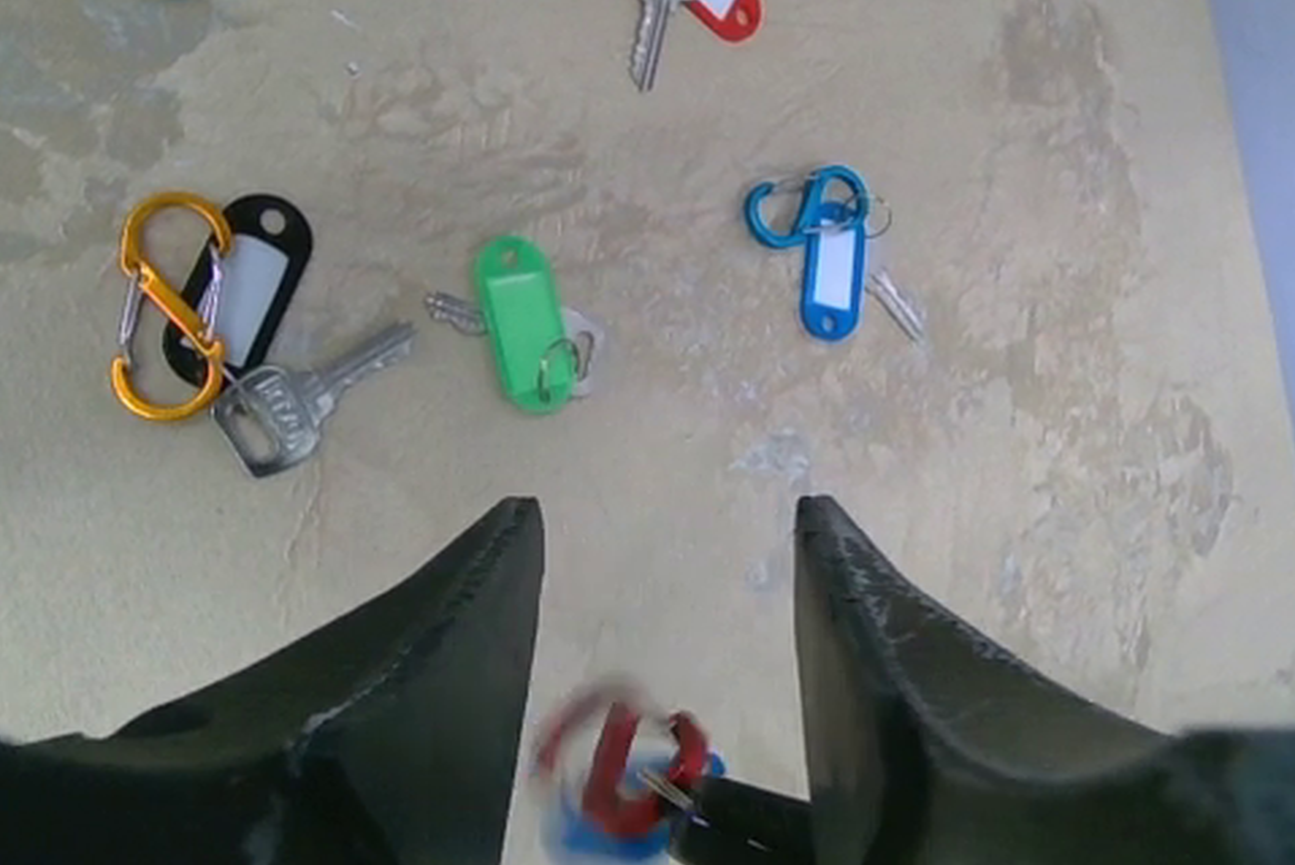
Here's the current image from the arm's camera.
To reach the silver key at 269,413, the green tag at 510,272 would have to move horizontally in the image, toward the left.
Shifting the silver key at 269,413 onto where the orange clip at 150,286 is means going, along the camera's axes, 2cm to the left, 3cm up and 2cm back.
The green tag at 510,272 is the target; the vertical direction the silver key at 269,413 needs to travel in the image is up.
